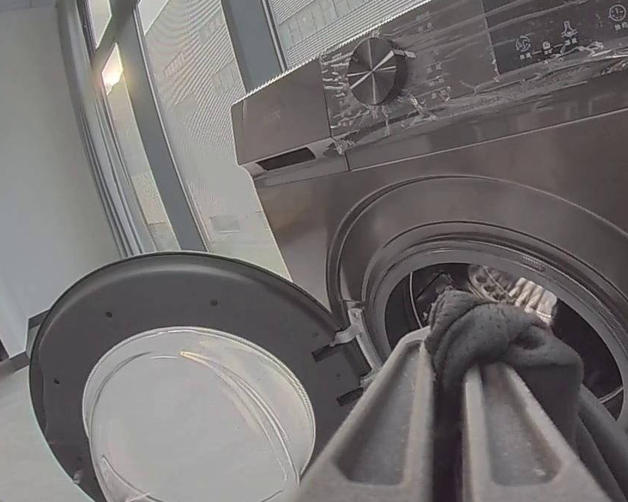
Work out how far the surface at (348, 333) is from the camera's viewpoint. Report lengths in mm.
538 millimetres
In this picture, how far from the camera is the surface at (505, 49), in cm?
21.7 centimetres
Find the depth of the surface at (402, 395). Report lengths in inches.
2.9 inches
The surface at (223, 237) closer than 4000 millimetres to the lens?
Yes
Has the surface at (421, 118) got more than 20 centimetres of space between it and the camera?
Yes
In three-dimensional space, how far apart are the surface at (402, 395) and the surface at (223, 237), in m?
2.283 metres
